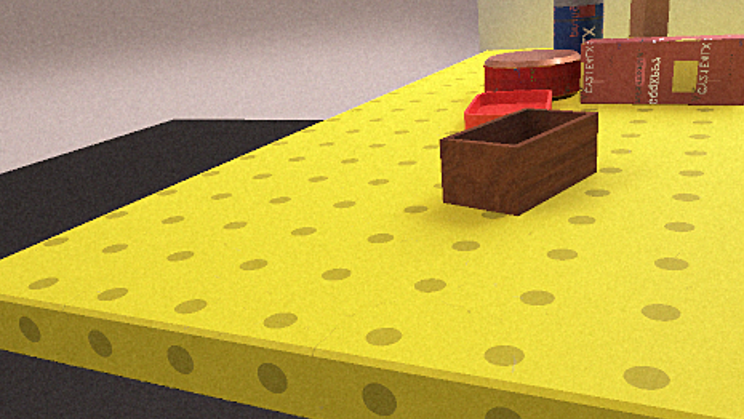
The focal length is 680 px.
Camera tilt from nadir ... 72 deg
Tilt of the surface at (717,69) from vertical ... 0 deg
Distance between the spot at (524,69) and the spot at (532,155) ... 11 inches
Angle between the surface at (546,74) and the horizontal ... 89 deg
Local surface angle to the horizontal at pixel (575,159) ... 90 deg
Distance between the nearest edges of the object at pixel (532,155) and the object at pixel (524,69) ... 7 inches
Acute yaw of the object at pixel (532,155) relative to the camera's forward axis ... 45 deg
